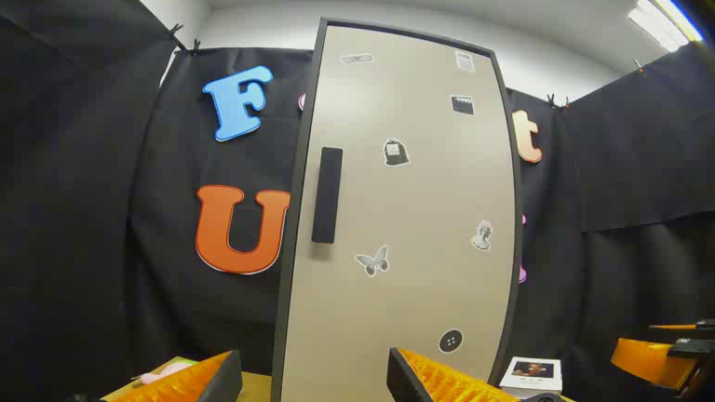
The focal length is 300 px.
Query: Please compare point (276, 372) and point (333, 25) and say which is nearer to the camera. Tell me briefly.
Result: point (276, 372)
Query: depth check: point (382, 328) vs point (547, 200), which is farther
Tell me briefly.
Result: Point (547, 200), I'd say.
Query: Which of point (411, 127) and point (359, 334) is at the greater distance from the camera? Tell me briefly.
Result: Point (411, 127) is more distant.
Query: Point (419, 207) is less than 20 centimeters from camera, true?
Result: No.
Query: Tell me how far it is between point (547, 200) and point (359, 334). Tell me briefly.
Result: Straight line: 102 centimeters.
Query: How far does point (382, 328) sit from point (419, 207)? Tell me briefly.
Result: My estimate is 21 centimeters.
